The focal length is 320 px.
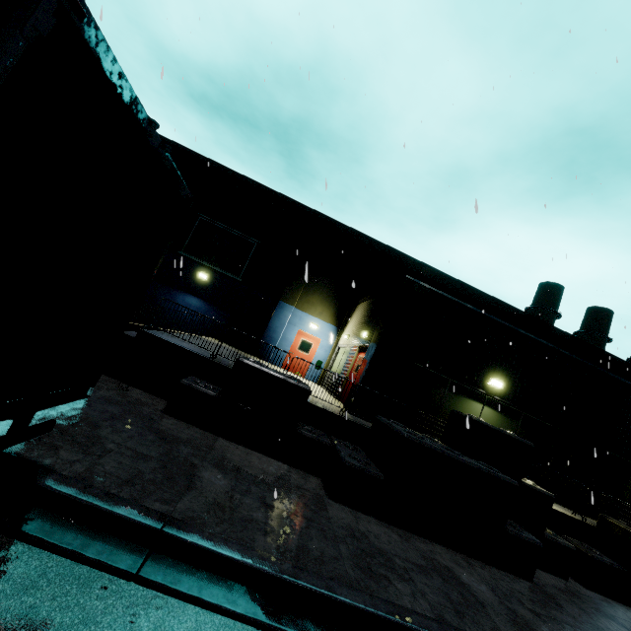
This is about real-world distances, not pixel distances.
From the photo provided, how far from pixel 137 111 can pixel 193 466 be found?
511 cm

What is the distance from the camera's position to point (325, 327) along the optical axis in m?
18.7

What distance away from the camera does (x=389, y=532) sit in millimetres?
6211

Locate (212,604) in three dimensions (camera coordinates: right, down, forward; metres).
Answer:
(-1.04, 2.93, 3.20)

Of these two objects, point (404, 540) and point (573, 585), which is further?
point (573, 585)

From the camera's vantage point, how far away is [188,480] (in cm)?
488

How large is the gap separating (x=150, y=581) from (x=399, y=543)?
180 inches

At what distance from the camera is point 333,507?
20.5 feet

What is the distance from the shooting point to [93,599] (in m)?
2.79

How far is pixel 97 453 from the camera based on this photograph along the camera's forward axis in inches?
178

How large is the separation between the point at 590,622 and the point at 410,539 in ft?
12.5

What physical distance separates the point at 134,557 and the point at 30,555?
35.5 inches

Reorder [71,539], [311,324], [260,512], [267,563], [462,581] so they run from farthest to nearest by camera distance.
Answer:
[311,324] → [462,581] → [260,512] → [267,563] → [71,539]

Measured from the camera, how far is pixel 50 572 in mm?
2869

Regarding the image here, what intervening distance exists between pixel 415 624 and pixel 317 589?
133cm

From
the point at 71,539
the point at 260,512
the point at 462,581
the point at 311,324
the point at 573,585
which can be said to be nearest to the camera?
the point at 71,539

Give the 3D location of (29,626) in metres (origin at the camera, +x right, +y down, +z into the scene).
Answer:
(-2.18, 2.37, 2.40)

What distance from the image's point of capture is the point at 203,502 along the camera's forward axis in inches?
176

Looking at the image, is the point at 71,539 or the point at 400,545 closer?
the point at 71,539

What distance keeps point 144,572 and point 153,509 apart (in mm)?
724

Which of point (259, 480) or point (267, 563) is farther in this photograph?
point (259, 480)

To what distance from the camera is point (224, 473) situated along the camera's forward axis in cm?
561

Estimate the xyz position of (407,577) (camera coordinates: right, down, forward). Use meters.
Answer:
(1.43, 4.06, 4.89)
